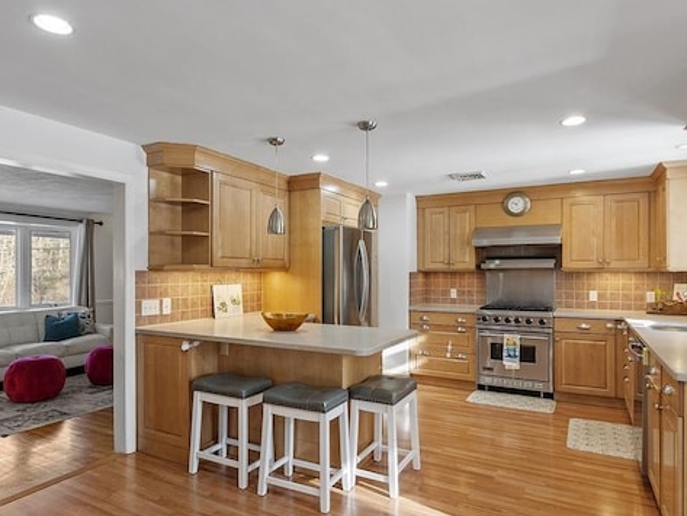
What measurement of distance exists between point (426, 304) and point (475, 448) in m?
2.73

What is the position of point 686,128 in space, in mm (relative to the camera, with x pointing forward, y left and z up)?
(3124, -2184, 822)

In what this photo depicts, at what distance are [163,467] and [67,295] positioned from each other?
16.6ft

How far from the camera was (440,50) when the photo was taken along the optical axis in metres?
2.09

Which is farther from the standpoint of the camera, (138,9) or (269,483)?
(269,483)

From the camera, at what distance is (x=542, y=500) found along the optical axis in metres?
2.77

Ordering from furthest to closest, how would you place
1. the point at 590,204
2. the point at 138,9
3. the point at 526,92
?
the point at 590,204 > the point at 526,92 > the point at 138,9

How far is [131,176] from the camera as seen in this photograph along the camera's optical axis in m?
3.48

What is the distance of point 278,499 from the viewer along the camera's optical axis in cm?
277

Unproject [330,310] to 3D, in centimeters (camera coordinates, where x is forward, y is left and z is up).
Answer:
(450, 13, -50)

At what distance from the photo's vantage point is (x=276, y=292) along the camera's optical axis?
4.74 meters

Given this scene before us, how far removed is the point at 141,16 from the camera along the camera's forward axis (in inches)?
70.2

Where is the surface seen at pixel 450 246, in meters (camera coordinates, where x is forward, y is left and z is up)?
(5.82, -1.29, 0.14)

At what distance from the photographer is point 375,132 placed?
3277 mm

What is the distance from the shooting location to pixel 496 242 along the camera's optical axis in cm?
542

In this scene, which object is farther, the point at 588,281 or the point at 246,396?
the point at 588,281

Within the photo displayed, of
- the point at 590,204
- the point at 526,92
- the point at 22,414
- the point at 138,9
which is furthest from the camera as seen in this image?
the point at 590,204

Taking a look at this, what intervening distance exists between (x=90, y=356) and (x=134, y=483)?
2878mm

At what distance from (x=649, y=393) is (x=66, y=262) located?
7494 millimetres

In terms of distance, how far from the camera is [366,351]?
8.86 feet

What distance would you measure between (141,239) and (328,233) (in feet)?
5.60

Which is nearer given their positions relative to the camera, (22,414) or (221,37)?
(221,37)

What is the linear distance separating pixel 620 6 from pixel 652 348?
1.77 metres
